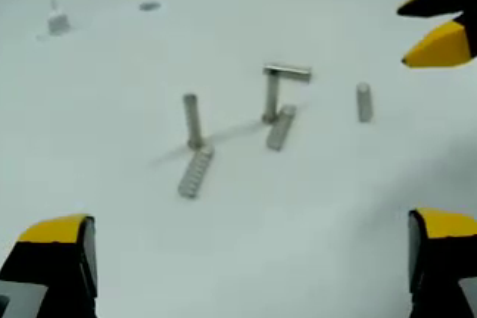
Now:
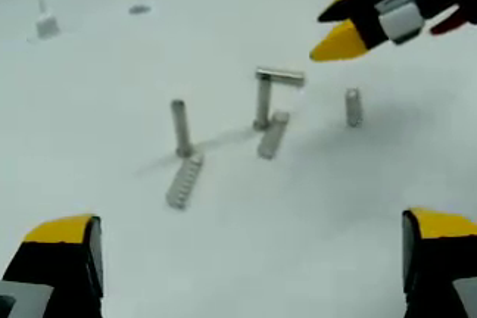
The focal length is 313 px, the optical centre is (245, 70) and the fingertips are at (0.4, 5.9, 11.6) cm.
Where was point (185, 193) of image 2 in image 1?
[196, 183]
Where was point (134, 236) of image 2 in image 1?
[144, 225]
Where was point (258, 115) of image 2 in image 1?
[266, 109]
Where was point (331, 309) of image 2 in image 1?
[336, 303]
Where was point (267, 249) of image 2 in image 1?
[275, 238]
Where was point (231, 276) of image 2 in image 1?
[240, 263]
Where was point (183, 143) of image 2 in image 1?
[194, 135]
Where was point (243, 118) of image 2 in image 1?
[252, 112]
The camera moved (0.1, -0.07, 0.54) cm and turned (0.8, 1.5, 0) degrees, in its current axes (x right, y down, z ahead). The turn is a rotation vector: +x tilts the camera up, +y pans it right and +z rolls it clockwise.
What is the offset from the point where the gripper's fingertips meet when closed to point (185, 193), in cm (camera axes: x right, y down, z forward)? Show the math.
Same point in image 1: (196, 183)
Lens distortion: small
Without the rotation = (196, 183) rotated by (-0.8, -1.5, 0) degrees = (187, 188)
Shift in y = 188 - 193 = -5 px, too small to triangulate
Depth by eye: about 23.6 cm
Right of the camera: about -4.8 cm
Down from the camera: about 9.9 cm
Offset = (right, down, depth) - fingertips = (-4.8, 9.9, 23.6) - (0.4, 5.9, 11.6) = (-5.2, 4.0, 12.0) cm
Between the fingers? no
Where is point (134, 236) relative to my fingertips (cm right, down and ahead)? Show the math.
Same point in image 1: (144, 225)
Lens distortion: too large to triangulate
Depth by eye: about 20.3 cm
Right of the camera: about -8.4 cm
Down from the camera: about 12.6 cm
Offset = (right, down, depth) - fingertips = (-8.4, 12.6, 20.3) - (0.4, 5.9, 11.6) = (-8.8, 6.7, 8.7) cm
Between the fingers? no
